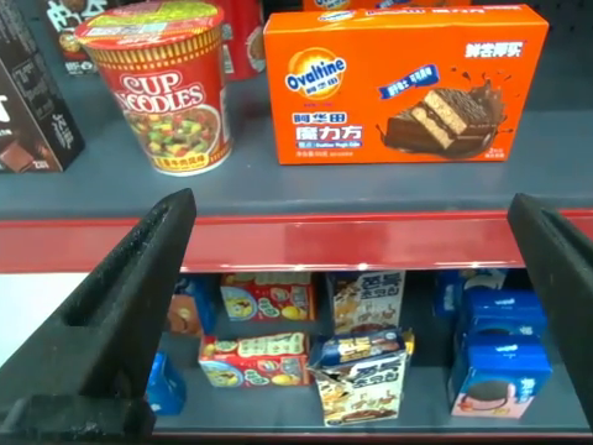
Can you tell how far point column 463, row 378 is from the camera? (Unit: cm)
50.6 centimeters
Can you tell how far point column 61, row 46 is from the camera? (Unit: cm)
45.8 centimeters
Can you tell how far point column 419, row 294 is from the camera? (Unit: cm)
67.8 centimeters
Can you tell how far point column 447, row 99 is from the camera? (Unit: cm)
27.2 centimeters
Can you tell how far point column 450, row 239 is from the camera? (Unit: cm)
27.5 centimeters
Can you tell how far point column 554, row 148 is from the camera? (Unit: cm)
31.2 centimeters
In this photo, does point column 313, row 299 lie less than 100 centimeters from the point the shot was taken from? Yes or no?
yes
